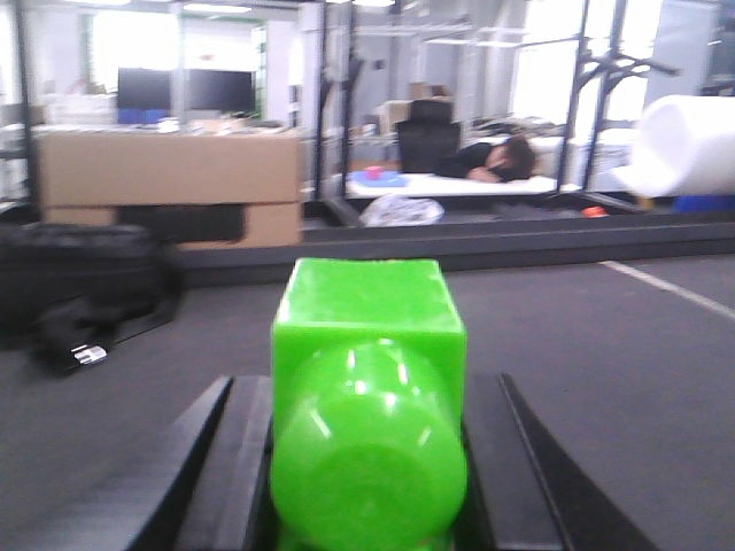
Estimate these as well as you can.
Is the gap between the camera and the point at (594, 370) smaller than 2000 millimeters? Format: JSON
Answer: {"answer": true}
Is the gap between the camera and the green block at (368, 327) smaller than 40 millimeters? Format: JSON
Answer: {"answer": false}
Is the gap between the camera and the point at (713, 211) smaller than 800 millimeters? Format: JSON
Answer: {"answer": false}
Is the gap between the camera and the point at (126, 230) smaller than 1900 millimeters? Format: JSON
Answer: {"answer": true}
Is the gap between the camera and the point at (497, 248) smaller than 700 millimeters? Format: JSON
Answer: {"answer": false}
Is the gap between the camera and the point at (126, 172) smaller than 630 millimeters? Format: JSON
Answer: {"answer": false}
